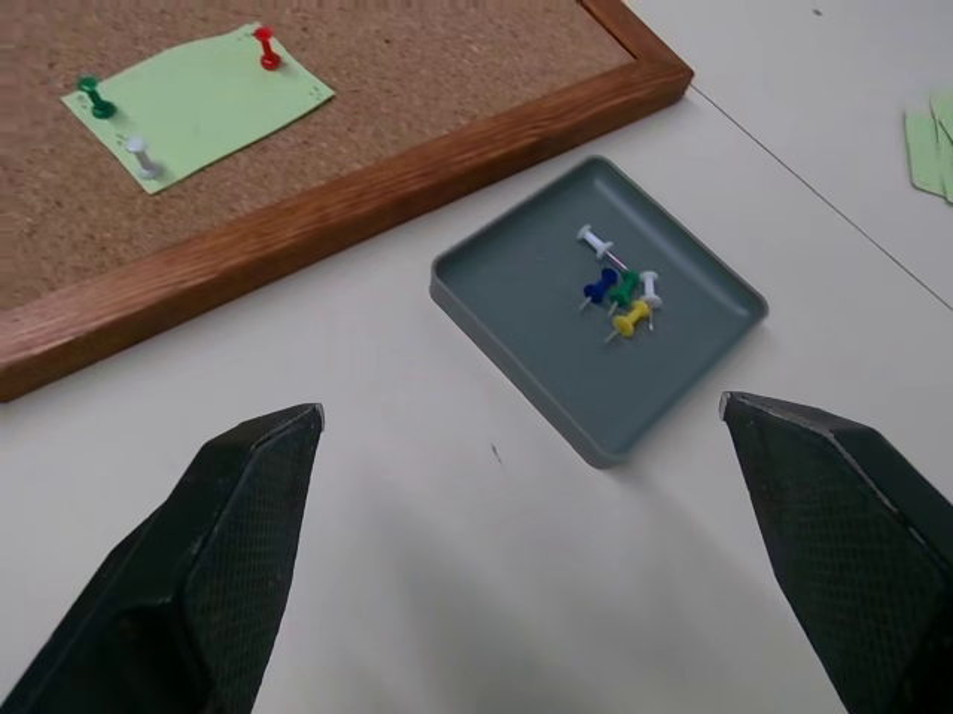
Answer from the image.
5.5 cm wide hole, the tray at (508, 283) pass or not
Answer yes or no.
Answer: No
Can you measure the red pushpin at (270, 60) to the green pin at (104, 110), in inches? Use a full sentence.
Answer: The estimated distance from the green pin at (104, 110) to the red pushpin at (270, 60) is 2.4 in.
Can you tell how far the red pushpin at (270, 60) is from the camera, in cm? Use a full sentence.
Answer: The red pushpin at (270, 60) appears at a camera distance of 22.1 cm.
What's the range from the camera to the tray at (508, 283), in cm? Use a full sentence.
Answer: Along the camera's viewing axis, the tray at (508, 283) is 21.0 cm out.
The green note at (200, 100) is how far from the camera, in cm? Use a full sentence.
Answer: From where the picture was taken, the green note at (200, 100) is about 21.1 cm away.
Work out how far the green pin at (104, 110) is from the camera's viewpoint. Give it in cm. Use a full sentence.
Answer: Measured from the camera, the green pin at (104, 110) is 20.1 cm away.
